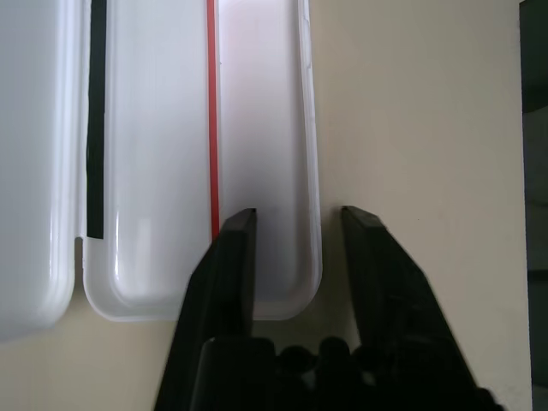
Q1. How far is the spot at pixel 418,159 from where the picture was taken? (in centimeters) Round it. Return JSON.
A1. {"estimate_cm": 13}

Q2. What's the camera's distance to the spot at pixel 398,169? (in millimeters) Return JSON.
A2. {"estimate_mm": 126}

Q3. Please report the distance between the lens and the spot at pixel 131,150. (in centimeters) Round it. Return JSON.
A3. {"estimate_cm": 13}

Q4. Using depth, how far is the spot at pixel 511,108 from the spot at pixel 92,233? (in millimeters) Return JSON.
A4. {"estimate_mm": 163}

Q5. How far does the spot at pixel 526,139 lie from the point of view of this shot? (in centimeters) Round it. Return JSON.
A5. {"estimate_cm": 12}

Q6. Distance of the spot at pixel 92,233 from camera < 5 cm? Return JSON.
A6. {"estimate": false}

